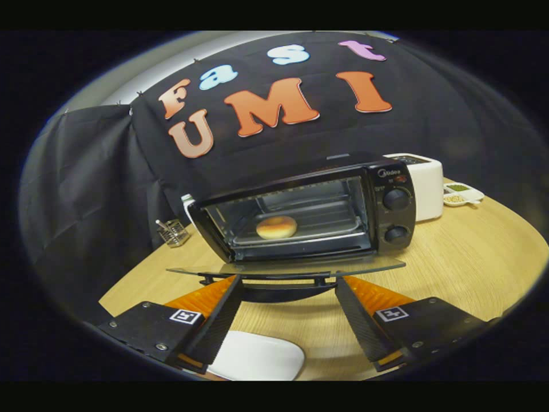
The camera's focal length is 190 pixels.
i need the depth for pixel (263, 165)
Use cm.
Estimated at 84.0 centimeters.
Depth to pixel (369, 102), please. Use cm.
Close to 57.7 centimeters.
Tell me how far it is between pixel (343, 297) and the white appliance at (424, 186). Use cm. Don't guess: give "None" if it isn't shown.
Around 29.6 centimeters.
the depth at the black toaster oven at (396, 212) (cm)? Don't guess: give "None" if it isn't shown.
It's 20.9 centimeters away.
